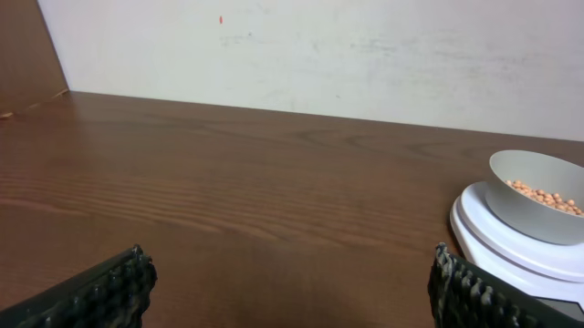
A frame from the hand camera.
the scale near column 538, row 265 ahead of fingertips along the tool axis - 13.2 cm.
forward distance from the gripper tips along the gripper's pointing direction to the bowl near column 548, row 173 - 23.4 cm.
the bowl near column 548, row 173 lateral offset from the fingertips - 29.8 cm right.
